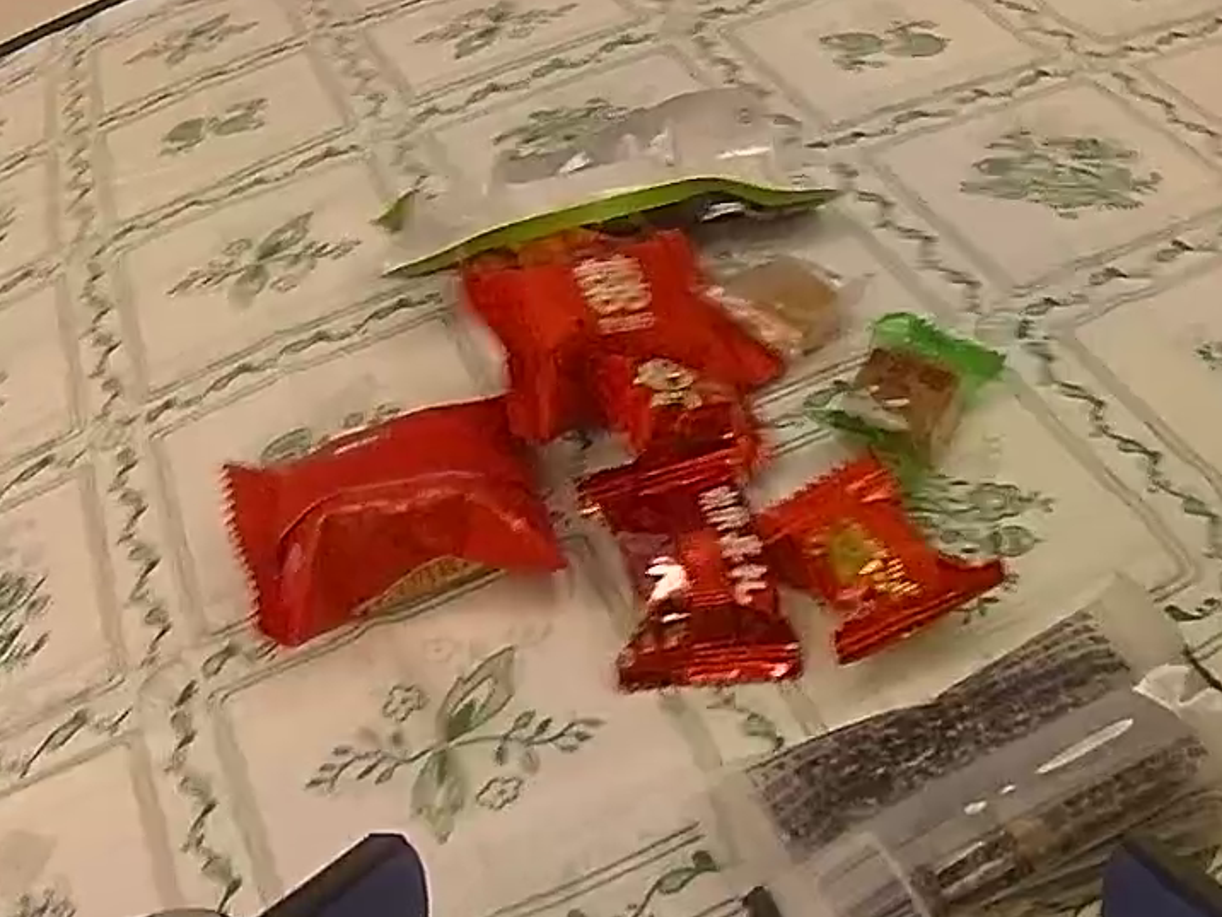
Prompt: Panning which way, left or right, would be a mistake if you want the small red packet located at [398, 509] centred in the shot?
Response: right

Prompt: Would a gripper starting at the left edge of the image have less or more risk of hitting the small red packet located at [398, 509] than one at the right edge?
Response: more

